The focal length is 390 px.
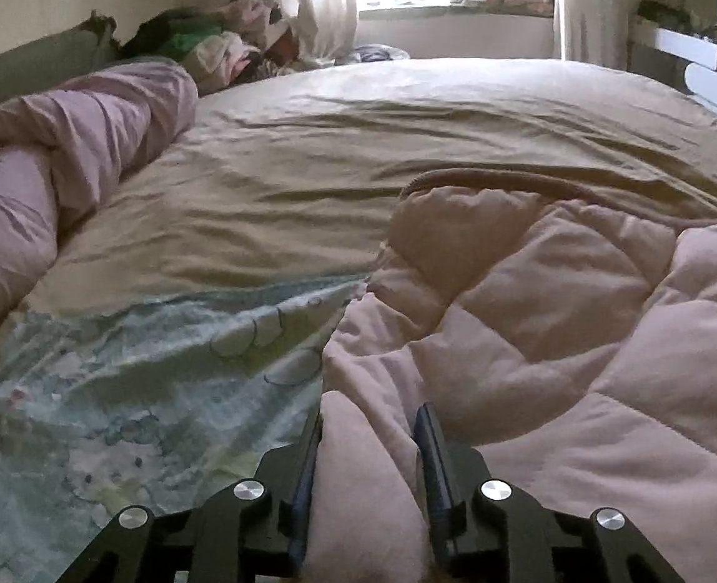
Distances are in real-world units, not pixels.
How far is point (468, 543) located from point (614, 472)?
5.3 cm

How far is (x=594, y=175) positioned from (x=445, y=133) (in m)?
0.22

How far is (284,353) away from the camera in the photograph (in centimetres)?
23.2

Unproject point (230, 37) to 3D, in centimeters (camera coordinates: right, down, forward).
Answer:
(-54.1, -108.9, 130.4)

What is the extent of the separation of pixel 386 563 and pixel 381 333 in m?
0.09

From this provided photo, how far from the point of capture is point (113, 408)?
0.23 metres

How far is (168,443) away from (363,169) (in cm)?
34.8

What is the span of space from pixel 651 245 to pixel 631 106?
734 millimetres

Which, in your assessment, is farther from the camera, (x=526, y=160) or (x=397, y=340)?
(x=526, y=160)

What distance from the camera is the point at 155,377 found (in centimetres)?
23.9

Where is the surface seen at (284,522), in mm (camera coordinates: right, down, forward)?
(-15, 46, 66)

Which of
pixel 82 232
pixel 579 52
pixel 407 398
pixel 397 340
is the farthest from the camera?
pixel 579 52

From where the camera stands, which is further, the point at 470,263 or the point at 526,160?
the point at 526,160

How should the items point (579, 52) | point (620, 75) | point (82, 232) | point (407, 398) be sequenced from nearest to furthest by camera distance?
point (407, 398) → point (82, 232) → point (620, 75) → point (579, 52)

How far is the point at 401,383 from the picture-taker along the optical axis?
0.12 meters

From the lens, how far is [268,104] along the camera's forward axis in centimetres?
85.6

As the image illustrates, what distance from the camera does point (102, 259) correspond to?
40.4 centimetres

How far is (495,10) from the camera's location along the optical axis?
5.714ft

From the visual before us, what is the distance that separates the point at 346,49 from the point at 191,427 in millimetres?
2160

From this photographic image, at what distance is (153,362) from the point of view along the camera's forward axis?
248mm

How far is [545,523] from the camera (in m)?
0.06

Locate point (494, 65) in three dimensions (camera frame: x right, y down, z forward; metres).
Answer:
(0.387, -0.674, 0.937)

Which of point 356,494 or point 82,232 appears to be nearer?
point 356,494
